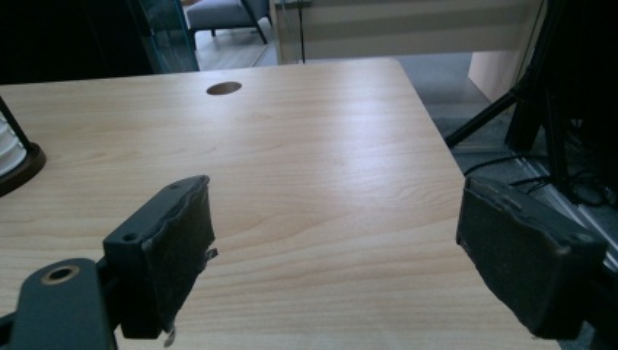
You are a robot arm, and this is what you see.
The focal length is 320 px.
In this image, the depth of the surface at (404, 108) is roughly 345 mm.
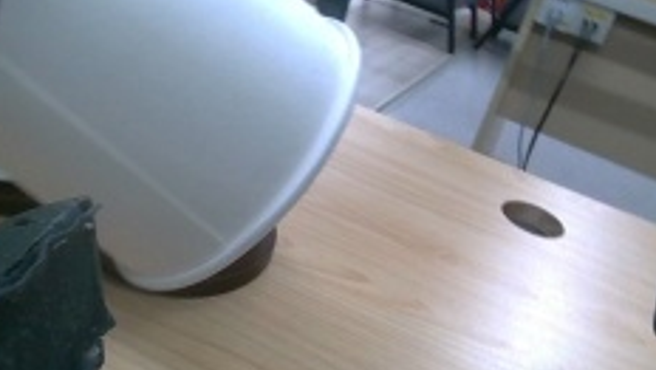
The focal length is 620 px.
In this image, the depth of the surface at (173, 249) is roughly 142 mm.
